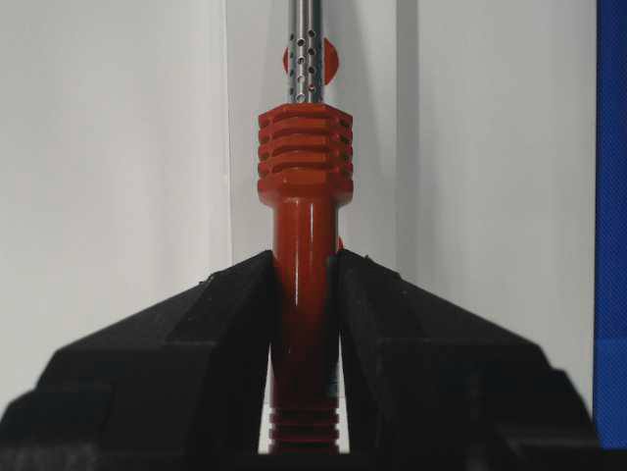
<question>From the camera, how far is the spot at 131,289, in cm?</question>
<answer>22.1 centimetres.</answer>
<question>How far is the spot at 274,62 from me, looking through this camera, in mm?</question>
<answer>201 millimetres.</answer>
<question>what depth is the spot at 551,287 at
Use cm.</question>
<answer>24.7 centimetres.</answer>
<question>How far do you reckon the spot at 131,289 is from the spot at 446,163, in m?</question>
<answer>0.122 metres.</answer>
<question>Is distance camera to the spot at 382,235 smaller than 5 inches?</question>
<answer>No.</answer>
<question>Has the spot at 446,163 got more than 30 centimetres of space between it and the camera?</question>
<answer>No.</answer>
